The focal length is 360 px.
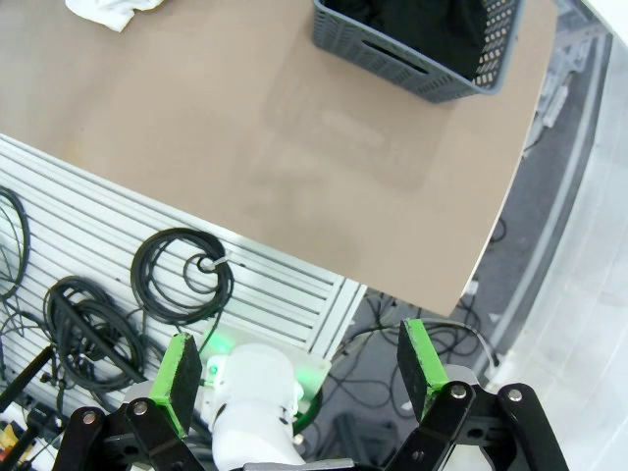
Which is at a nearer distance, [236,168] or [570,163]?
[236,168]

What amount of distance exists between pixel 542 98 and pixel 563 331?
107.9 centimetres

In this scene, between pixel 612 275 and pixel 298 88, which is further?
pixel 612 275

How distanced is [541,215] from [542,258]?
0.207 meters

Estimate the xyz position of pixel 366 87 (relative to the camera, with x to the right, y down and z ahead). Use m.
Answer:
(0.068, -0.203, 0.430)

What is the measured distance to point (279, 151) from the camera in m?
0.435

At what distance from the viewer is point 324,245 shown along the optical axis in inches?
18.24

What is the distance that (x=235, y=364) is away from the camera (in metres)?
0.566

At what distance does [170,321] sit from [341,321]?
0.311m

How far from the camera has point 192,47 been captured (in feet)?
1.300

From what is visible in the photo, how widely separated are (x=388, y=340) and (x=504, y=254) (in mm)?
664

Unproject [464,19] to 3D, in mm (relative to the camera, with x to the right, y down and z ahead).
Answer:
(187, -281, 355)

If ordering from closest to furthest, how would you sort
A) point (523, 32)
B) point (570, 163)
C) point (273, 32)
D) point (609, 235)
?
point (273, 32) → point (523, 32) → point (609, 235) → point (570, 163)

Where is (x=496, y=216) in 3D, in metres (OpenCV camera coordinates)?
(0.268, -0.042, 0.481)

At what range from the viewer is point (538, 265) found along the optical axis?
148.1cm

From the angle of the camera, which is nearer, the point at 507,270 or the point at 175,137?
the point at 175,137

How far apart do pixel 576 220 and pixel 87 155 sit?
182.9cm

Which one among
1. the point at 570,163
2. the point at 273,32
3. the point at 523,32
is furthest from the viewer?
the point at 570,163

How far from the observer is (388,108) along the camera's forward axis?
438mm

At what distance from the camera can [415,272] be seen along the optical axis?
48.4cm

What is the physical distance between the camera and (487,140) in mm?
459

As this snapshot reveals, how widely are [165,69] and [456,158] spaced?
41.0 cm

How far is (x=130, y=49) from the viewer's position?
0.386 meters
